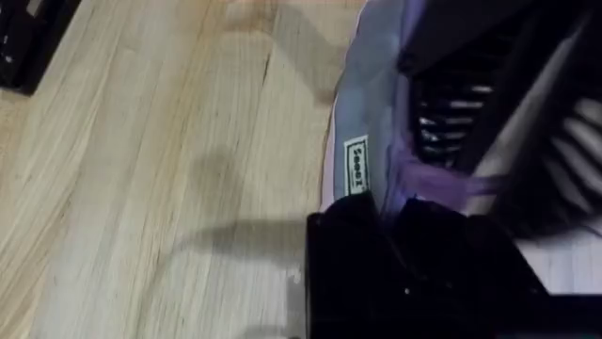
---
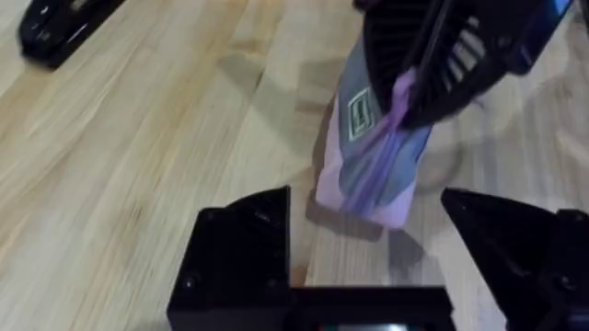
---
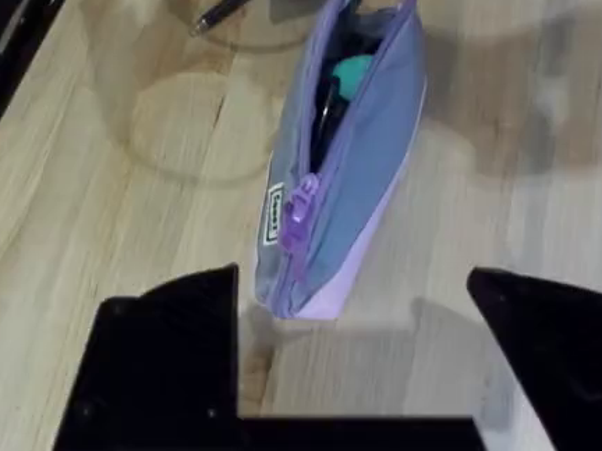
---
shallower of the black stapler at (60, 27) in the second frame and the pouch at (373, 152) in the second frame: The pouch.
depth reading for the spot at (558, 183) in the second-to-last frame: 32.4 cm.
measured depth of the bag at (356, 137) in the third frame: 32.1 cm.
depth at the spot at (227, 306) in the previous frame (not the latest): 9.6 cm.
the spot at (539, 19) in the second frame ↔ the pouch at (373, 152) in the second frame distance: 10.1 cm.
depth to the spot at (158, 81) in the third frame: 42.7 cm.
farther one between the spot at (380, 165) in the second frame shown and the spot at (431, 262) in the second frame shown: The spot at (431, 262) in the second frame shown.
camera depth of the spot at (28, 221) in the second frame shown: 26.9 cm.
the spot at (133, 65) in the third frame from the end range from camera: 30.2 cm.
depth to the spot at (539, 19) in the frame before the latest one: 12.9 cm.
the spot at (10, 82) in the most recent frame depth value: 43.2 cm.
